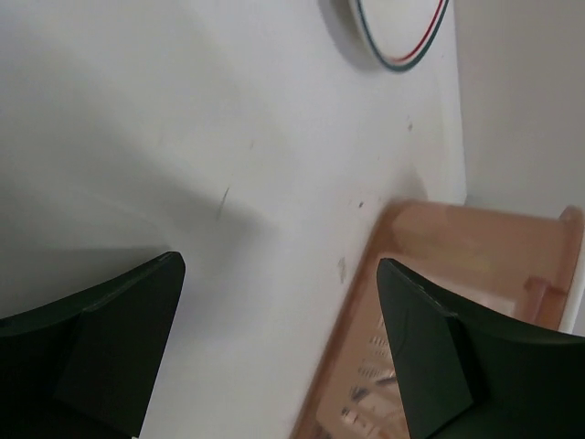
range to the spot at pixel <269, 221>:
20 cm
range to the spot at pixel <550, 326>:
24 cm
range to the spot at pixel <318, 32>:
19 cm
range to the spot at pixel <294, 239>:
23 cm
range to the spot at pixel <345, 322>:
34 cm
